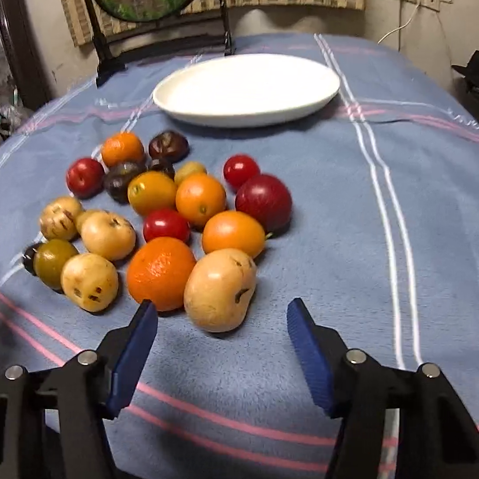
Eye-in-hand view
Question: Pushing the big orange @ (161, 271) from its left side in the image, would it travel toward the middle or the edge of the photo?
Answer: the middle

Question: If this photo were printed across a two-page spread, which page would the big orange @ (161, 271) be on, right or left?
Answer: left

